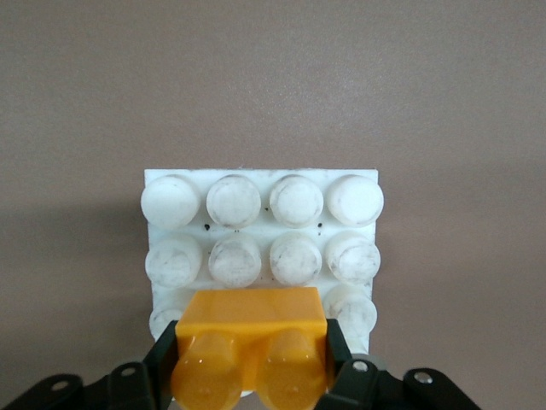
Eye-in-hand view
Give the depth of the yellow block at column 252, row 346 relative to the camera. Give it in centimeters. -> 13.1 centimeters
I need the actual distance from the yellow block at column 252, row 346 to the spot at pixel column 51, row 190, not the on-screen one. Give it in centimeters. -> 13.4 centimeters
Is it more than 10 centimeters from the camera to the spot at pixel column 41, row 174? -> Yep
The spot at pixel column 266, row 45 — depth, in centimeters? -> 17.2 centimeters
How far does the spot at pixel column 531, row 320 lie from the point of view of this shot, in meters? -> 0.212 meters
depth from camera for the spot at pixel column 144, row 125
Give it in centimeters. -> 17.3 centimeters
